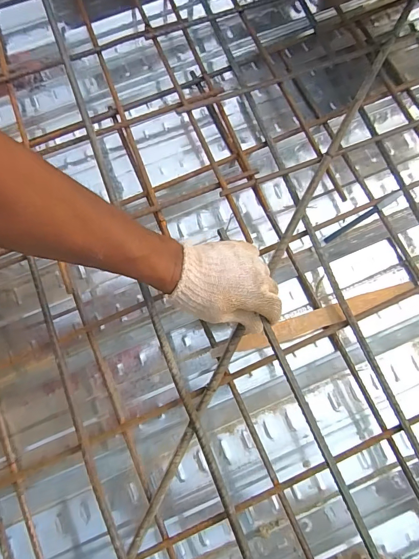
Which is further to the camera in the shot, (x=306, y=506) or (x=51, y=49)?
(x=51, y=49)

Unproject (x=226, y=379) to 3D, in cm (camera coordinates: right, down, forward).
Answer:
(2.2, 13.1, 49.4)

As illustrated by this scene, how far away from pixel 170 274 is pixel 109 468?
31.4 cm

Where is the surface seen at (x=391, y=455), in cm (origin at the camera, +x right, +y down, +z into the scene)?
(25.9, 25.1, 53.6)

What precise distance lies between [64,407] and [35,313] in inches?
6.40

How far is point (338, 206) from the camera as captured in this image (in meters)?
0.627

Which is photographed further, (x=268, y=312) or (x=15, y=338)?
(x=15, y=338)

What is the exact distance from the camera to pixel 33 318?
592mm

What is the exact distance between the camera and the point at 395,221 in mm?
615

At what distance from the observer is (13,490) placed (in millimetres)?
483

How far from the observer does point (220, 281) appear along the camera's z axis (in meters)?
0.401

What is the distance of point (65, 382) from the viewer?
1.583 feet

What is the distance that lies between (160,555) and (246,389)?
0.252 m

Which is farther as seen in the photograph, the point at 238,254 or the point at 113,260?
the point at 238,254

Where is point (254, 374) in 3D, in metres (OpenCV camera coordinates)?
(0.062, 0.131, 0.515)

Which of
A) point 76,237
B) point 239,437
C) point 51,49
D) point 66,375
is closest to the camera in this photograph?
point 76,237

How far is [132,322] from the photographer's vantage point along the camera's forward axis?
0.581 meters

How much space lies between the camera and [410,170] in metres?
0.635

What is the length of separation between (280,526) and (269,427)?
0.127 meters

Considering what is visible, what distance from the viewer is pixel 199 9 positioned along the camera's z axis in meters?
0.693

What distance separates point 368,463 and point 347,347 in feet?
0.559

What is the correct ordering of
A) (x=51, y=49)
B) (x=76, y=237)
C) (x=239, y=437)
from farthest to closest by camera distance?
1. (x=51, y=49)
2. (x=239, y=437)
3. (x=76, y=237)

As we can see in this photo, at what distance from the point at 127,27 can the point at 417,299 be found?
0.668m
